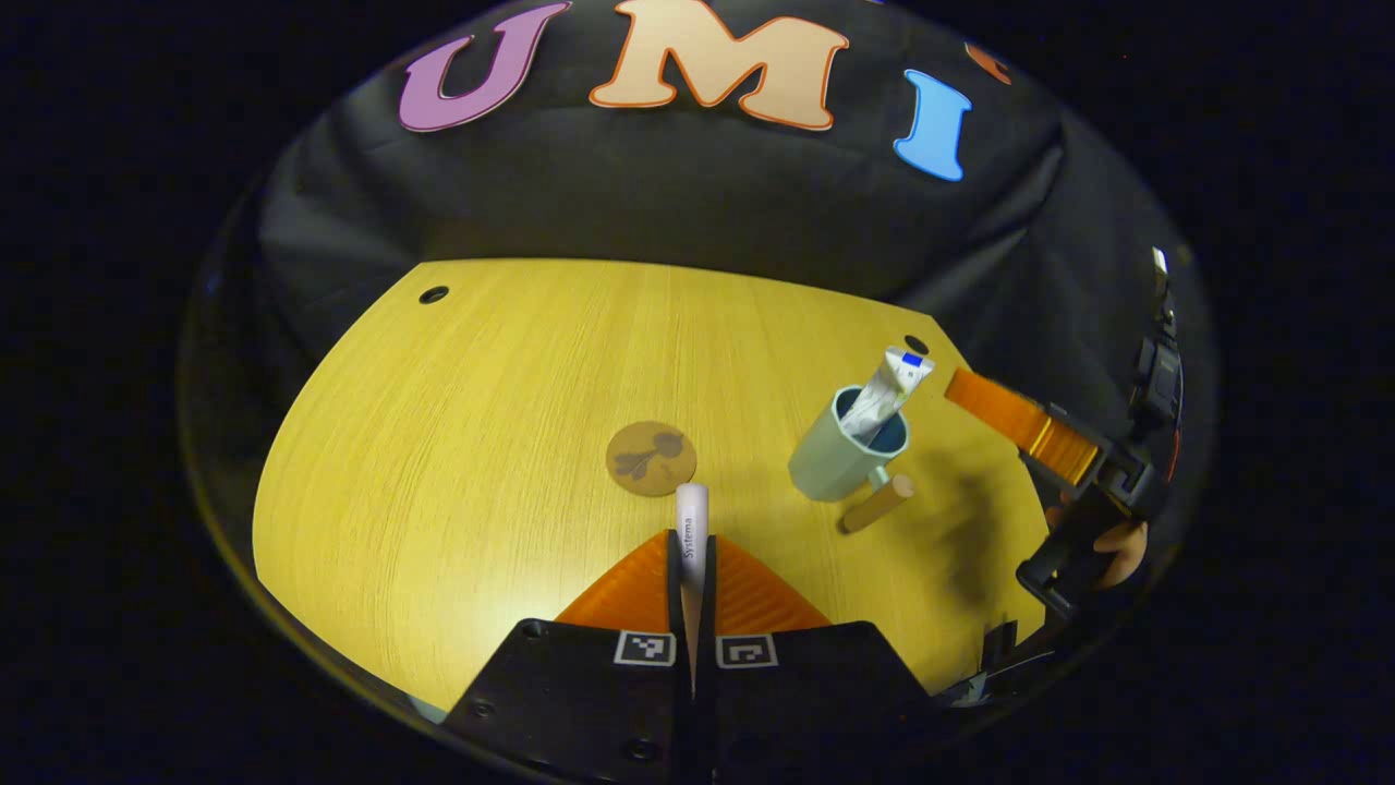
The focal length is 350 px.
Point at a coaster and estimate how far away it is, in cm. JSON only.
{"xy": [651, 456], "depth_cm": 32.0}
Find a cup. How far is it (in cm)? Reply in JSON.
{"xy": [835, 465], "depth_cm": 27.2}
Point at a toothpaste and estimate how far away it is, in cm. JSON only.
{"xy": [884, 407], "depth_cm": 25.6}
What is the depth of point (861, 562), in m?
0.271
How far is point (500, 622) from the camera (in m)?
0.187
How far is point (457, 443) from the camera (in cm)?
28.9
